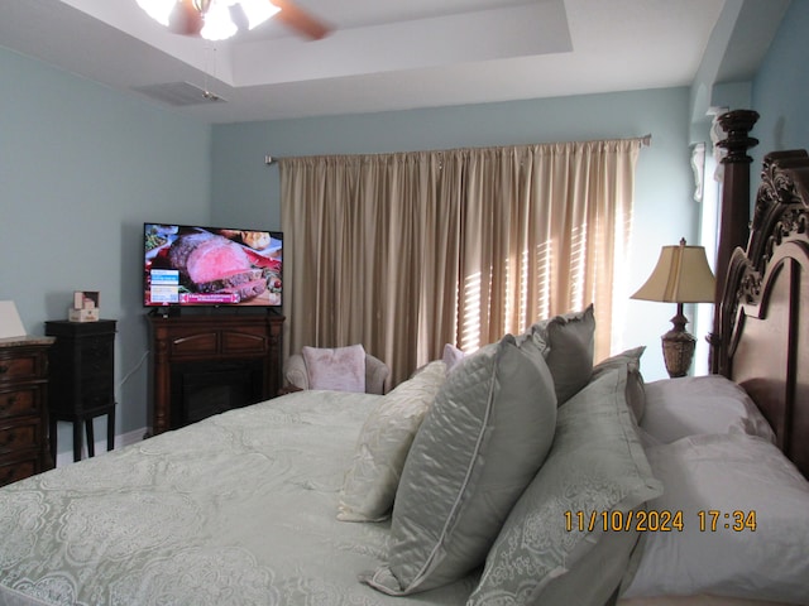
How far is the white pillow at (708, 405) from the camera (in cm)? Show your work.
Opposite edges: (641, 425), (770, 426)
Real size ≈ 35.7 cm
Size in the image = √((770 - 641)² + (426 - 425)²) = 129 px
Focal length ≈ 560 px
Distance from the camera = focal length × real size / size in the image = 560 × 35.7 / 129 = 155.0 cm
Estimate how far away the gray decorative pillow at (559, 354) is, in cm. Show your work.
Opposite edges: (540, 322), (568, 399)
Real size ≈ 22.8 cm
Size in the image = √((568 - 540)² + (399 - 322)²) = 82 px
Distance from the camera = focal length × real size / size in the image = 560 × 22.8 / 82 = 155.7 cm
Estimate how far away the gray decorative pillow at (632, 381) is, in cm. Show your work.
Opposite edges: (639, 346), (639, 425)
Real size ≈ 24.5 cm
Size in the image = 425 - 346 = 79 px
Distance from the camera = focal length × real size / size in the image = 560 × 24.5 / 79 = 173.7 cm
